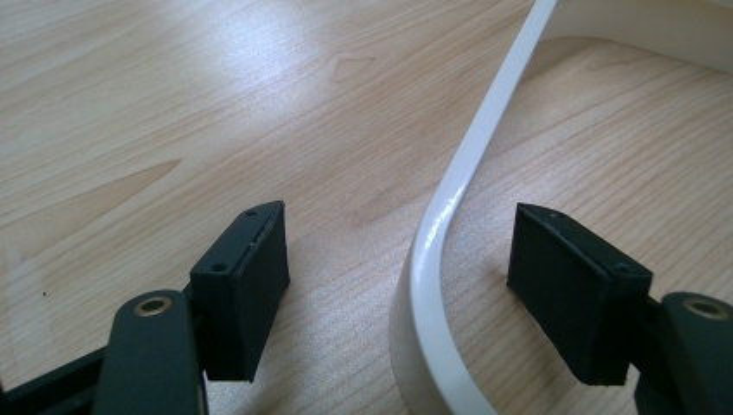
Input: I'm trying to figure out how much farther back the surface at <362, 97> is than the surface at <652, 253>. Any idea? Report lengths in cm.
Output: 3.1 centimeters
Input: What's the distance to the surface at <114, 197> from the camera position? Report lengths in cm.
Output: 11.9 centimeters
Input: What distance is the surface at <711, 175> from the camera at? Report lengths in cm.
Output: 12.5 centimeters
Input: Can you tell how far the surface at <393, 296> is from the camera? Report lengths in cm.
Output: 10.4 centimeters
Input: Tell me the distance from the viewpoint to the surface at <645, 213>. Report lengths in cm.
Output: 11.7 centimeters
